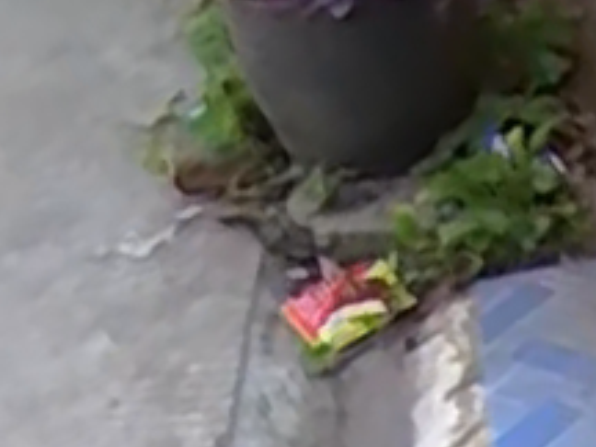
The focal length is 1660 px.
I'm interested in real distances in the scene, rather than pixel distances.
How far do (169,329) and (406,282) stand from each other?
0.772 feet

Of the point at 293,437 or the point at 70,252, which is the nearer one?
the point at 293,437

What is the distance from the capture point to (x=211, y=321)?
1613mm

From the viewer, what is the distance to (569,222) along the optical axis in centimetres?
156.6

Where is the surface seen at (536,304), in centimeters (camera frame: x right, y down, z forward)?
(21.5, 7.4, 149.2)

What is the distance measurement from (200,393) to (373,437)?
16.3cm

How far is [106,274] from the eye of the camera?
170.8cm

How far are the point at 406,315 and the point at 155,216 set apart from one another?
0.335 metres

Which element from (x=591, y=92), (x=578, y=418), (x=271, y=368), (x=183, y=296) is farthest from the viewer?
(x=591, y=92)

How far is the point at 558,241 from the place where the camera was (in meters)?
1.567

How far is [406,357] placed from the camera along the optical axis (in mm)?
1507

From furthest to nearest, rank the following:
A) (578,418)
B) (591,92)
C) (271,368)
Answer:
(591,92) → (271,368) → (578,418)

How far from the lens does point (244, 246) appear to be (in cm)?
165.5

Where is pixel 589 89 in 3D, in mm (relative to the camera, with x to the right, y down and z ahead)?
(343, -157, 1933)

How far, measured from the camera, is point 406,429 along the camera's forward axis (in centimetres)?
142.1

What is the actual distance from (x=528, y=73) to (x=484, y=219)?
0.310m

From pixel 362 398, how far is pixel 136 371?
20.7 cm

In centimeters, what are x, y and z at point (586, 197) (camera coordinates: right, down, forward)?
(27.5, -2.4, 156.8)

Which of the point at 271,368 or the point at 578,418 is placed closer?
the point at 578,418

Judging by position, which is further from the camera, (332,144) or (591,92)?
(591,92)

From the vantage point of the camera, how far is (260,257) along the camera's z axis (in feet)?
5.379

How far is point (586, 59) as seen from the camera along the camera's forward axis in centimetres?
199.0

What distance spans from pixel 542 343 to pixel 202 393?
0.990 feet
